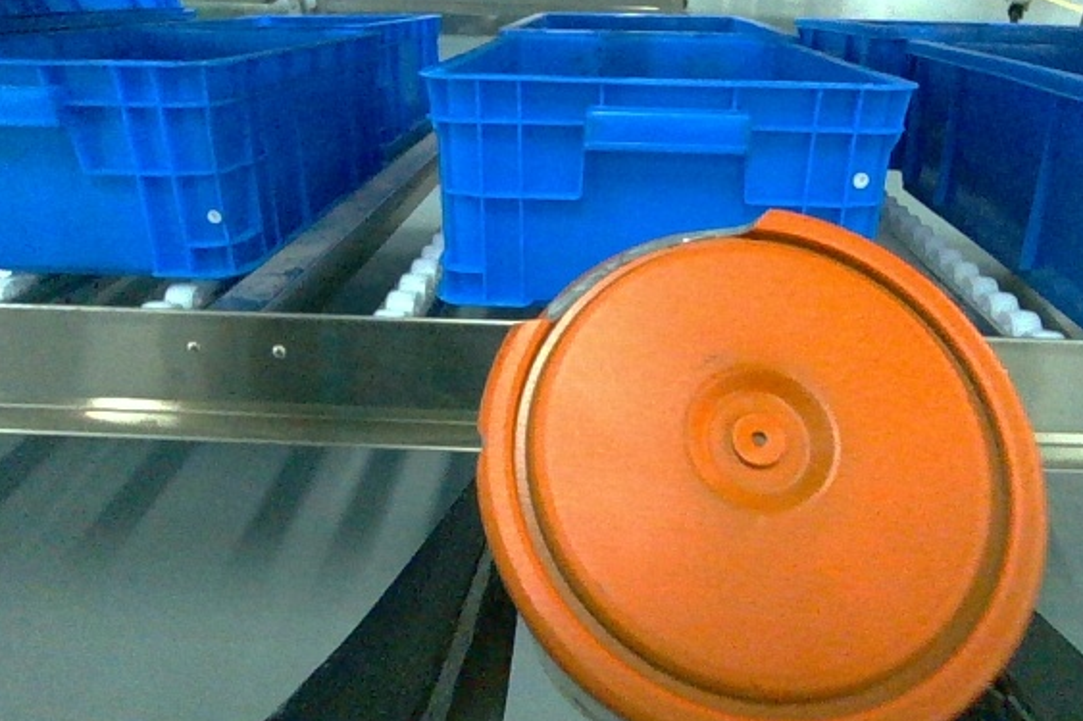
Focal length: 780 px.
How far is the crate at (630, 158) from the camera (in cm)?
51.3
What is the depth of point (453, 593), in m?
0.067
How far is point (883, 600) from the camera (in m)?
0.063
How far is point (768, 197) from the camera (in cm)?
51.5
